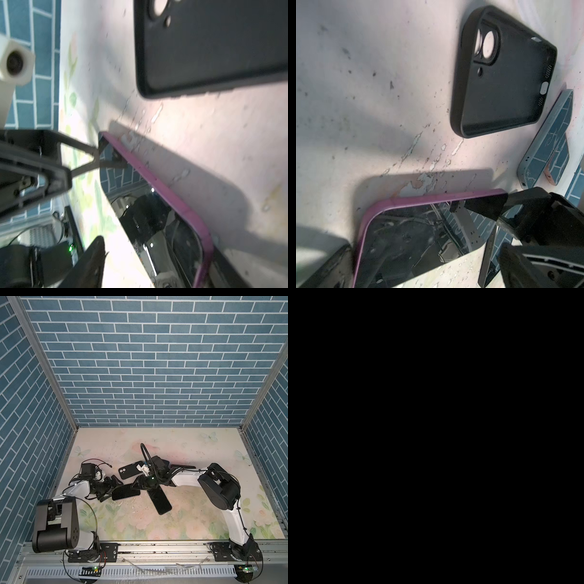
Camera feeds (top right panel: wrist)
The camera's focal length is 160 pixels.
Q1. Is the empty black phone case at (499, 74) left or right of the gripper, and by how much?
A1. Right by 2.5 inches.

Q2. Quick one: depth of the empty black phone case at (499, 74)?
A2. ~5.2 inches.

